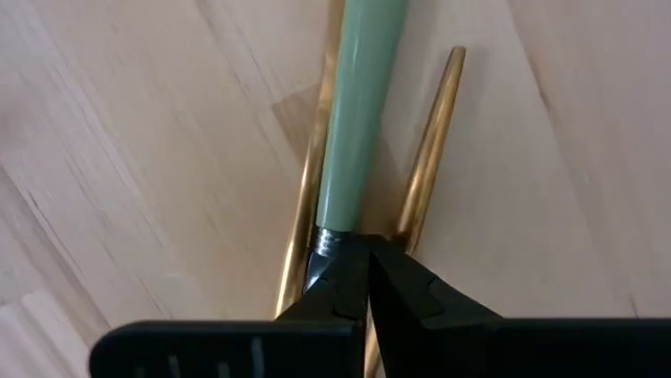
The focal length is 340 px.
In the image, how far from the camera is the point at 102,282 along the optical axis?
114 millimetres

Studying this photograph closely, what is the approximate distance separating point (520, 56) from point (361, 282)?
9.3 cm

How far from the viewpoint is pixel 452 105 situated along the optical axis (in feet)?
0.359

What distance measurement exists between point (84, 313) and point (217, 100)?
86 mm

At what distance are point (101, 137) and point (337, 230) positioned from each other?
81 millimetres

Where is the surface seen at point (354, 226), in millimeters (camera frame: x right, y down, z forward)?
(6, 11, 110)

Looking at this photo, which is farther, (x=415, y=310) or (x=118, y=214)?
(x=118, y=214)

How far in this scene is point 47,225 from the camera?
0.110m

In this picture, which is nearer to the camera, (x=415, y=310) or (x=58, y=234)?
(x=415, y=310)

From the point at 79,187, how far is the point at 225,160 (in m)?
0.048

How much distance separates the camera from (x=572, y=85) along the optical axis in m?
0.113

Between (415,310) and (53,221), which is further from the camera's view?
(53,221)

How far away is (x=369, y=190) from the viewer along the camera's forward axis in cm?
11.4

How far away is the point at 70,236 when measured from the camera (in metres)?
0.111

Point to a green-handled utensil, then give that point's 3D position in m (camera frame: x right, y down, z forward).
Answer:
(359, 126), at (0.006, -0.019, 0.102)

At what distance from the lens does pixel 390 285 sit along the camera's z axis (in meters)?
0.075

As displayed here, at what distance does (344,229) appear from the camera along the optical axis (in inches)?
4.24

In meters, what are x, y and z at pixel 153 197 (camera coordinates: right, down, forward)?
(-0.061, 0.002, 0.111)
